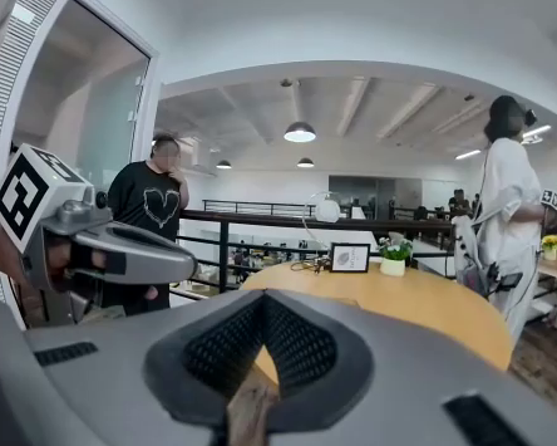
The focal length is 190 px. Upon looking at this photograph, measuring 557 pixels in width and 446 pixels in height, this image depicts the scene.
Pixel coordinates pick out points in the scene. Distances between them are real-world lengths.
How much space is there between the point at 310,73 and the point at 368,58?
46.7cm

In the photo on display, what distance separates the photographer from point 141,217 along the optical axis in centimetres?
104.2

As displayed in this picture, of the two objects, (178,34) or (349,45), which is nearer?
(349,45)

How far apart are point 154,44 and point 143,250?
2.093 metres

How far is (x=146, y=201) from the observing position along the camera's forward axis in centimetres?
104.8

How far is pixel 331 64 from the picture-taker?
44.10 inches

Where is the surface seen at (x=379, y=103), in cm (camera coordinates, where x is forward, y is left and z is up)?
(382.9, -255.2, 285.3)

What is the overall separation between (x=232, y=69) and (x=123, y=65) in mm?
955

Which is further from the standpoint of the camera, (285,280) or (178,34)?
(178,34)

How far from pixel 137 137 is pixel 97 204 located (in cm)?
154.8

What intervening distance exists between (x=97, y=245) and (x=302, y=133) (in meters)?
3.062

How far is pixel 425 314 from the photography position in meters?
0.518

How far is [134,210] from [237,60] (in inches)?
54.47

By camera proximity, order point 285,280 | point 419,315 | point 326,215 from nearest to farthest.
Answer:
point 419,315, point 285,280, point 326,215

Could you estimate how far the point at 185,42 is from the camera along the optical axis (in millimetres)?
1201

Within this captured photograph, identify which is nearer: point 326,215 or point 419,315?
point 419,315

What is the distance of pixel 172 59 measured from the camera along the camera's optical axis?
1.242 meters

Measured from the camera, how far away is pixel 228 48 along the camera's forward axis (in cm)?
116.2

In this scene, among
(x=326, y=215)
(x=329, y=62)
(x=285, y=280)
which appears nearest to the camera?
(x=285, y=280)

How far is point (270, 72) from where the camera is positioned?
4.037 feet

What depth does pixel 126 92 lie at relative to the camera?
1.068 m

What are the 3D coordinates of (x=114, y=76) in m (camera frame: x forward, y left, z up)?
(0.915, 1.308, 1.145)

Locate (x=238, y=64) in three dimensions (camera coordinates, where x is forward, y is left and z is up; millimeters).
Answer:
(1174, 300, 1253)
